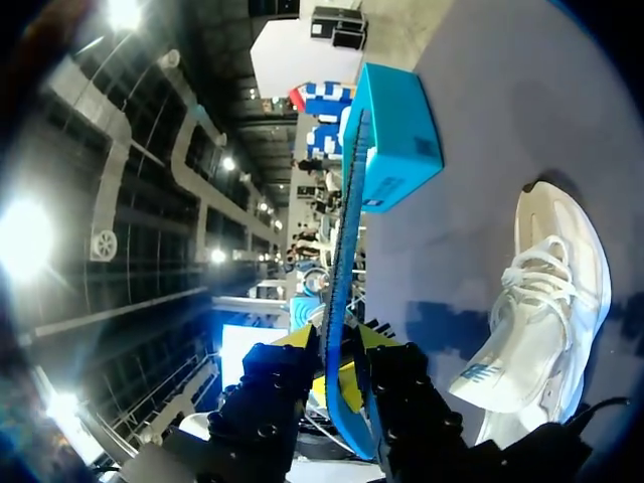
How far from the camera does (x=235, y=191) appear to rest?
283.81 inches

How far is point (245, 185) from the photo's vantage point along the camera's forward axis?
7253 mm

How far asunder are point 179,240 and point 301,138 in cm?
498.4

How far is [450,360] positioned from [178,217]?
20.480 feet

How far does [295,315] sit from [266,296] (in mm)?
4056

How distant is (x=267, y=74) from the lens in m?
3.73

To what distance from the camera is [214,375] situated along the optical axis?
5.68 metres

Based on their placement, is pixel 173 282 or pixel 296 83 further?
pixel 173 282

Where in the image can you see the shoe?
[542, 303]

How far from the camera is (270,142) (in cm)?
683.3

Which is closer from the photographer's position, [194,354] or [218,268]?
[194,354]

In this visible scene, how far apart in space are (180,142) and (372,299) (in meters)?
6.22

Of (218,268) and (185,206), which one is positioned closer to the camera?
(185,206)

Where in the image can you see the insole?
(346, 231)

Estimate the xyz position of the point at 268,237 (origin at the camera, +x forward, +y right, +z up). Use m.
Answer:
(7.395, -2.458, 0.345)

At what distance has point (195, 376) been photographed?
479.2 centimetres

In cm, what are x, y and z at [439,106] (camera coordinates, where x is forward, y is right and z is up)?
(33.1, 21.5, 29.5)

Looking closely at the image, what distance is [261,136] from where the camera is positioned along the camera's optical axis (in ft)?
21.71

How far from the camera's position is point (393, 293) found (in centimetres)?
60.6
